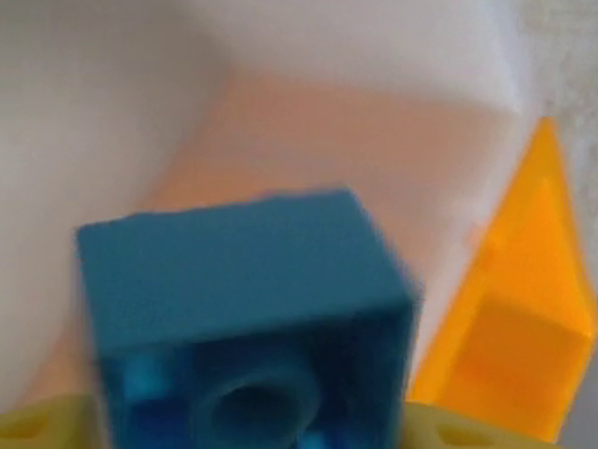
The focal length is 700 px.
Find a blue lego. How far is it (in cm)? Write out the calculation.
Position in the image: (255, 322)
Endpoints: (111, 423), (402, 386)
Span in the image = sqrt((402 - 111)**2 + (423 - 386)**2) = 293 px
Physical span ~ 3.1 cm
Distance = focal length * physical span / span in the image = 700 * 3.1 / 293 = 7.4 cm
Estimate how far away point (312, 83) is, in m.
0.158
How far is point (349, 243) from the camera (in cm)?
7.5
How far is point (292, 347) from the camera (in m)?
0.074
